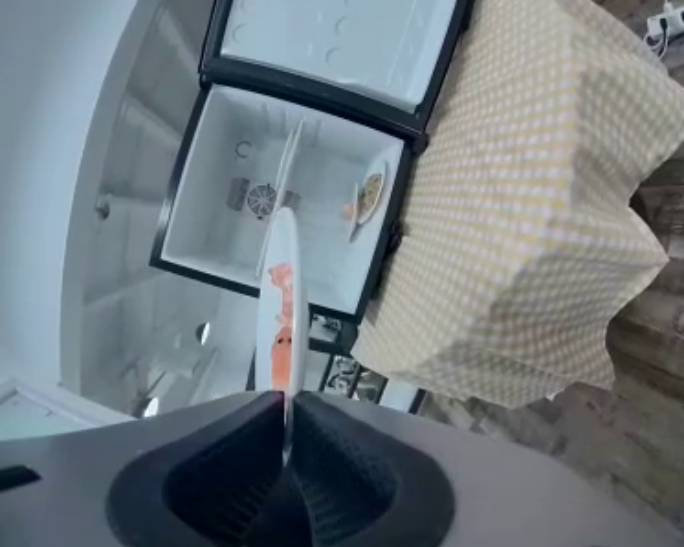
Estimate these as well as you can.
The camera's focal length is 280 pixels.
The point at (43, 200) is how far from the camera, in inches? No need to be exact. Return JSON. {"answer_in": 38}
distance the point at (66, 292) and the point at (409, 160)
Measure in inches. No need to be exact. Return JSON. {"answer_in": 72}
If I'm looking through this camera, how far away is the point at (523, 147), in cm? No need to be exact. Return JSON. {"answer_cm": 30}
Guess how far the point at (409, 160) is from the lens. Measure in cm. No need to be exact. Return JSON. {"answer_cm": 57}
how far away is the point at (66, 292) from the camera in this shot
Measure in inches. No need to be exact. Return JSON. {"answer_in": 44}
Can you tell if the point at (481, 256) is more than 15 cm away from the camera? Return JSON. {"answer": true}
